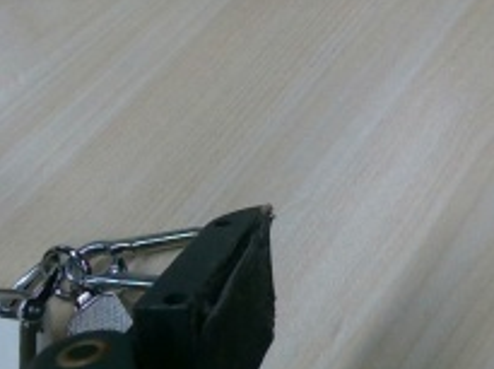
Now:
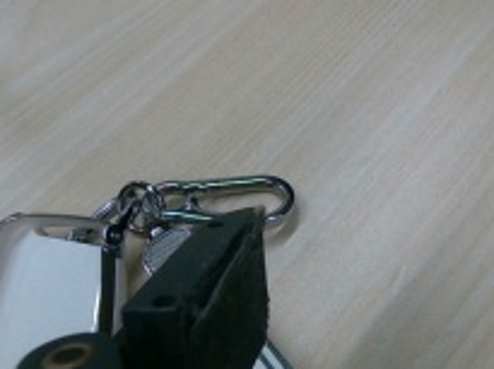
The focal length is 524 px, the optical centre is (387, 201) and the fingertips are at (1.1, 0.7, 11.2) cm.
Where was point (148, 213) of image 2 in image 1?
[72, 280]
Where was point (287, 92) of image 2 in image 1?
[221, 133]
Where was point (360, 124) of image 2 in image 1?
[298, 163]
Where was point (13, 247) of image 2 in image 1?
out of view
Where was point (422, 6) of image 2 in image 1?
[362, 28]
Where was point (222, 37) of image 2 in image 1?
[152, 76]
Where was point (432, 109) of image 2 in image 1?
[374, 142]
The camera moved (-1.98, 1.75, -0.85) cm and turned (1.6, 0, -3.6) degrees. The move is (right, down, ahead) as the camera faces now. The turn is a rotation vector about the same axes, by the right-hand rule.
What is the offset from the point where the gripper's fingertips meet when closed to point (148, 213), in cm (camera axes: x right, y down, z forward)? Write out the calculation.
In image 1: (72, 280)
Lens distortion: small
Without the rotation = (72, 280) rotated by (-1.6, 0, 3.6) degrees = (66, 275)
Shift in x = 66 - 148 = -82 px
Pixels from centre = 66 - 387 = -321 px
Depth = (focal length · move right - pixels from centre · move ahead) / shift = (524 · (-1.98) - (-321) · (-0.85)) / (-82) = (-1037.52 - 272.85) / (-82) = -1310.37 / (-82) = 16.0 cm
Right of the camera = (x - centre x) · depth / focal length = (148 - 387) · 16.0 / 524 = -7.3 cm
Down from the camera = (y - centre y) · depth / focal length = (213 - 201) · 16.0 / 524 = 0.4 cm
From the fingertips = (right, down, depth) - fingertips = (-7.3, 0.4, 16.0) - (1.1, 0.7, 11.2) = (-8.4, -0.3, 4.8) cm
Would the fingertips close on that exact spot? no
